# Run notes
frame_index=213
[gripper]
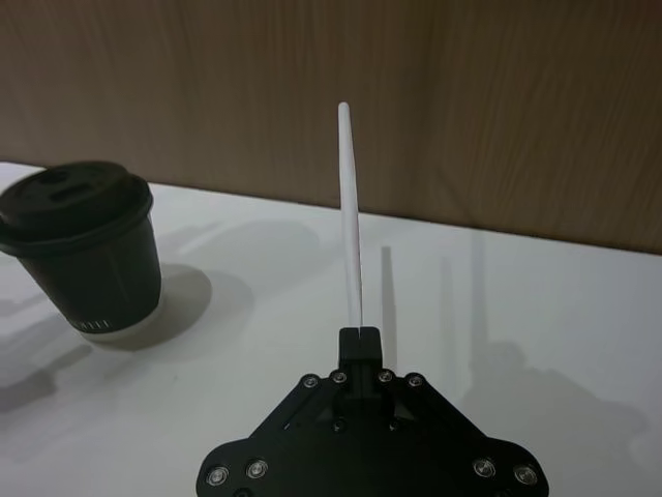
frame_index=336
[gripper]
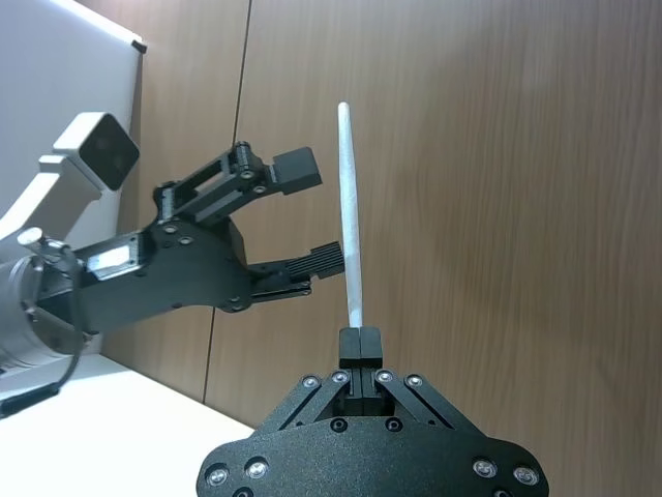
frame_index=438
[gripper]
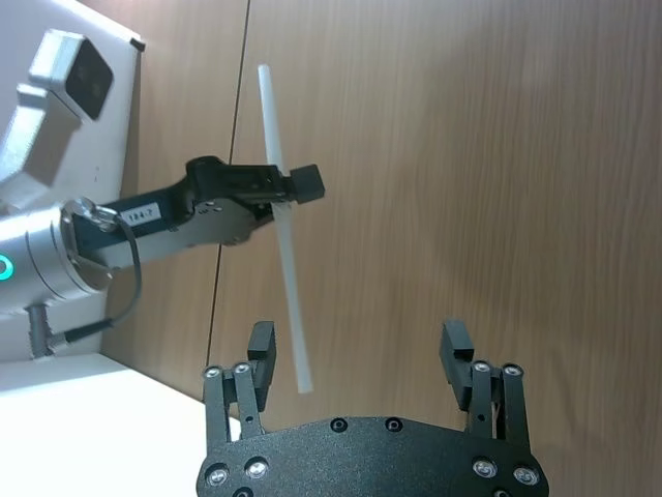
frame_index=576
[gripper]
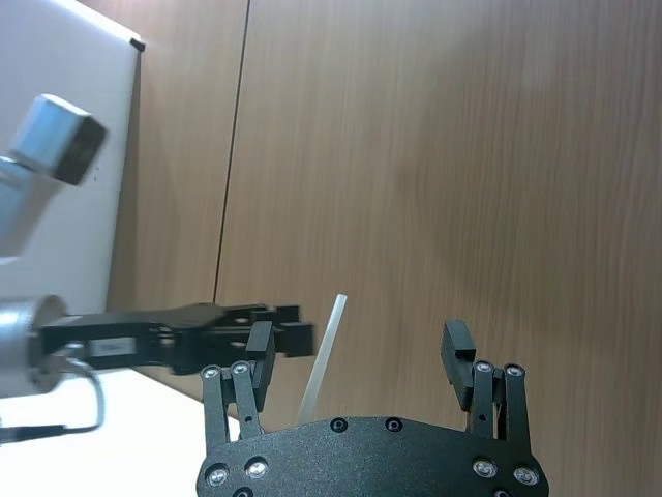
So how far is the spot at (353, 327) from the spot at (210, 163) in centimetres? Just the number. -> 37.0
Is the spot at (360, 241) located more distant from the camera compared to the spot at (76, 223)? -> no
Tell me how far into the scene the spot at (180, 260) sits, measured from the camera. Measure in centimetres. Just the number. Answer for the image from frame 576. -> 70.6
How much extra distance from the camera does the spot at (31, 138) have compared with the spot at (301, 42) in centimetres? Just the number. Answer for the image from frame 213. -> 15.6
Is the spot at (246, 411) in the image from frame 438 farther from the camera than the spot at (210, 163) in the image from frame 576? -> no
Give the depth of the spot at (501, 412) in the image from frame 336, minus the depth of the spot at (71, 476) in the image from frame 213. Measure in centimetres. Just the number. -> 18.1
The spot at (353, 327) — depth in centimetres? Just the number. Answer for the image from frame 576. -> 48.5
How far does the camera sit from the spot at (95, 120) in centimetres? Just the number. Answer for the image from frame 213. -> 44.1
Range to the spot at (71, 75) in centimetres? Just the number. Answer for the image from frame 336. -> 70.7
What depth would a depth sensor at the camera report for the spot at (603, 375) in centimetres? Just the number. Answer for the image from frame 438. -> 33.3
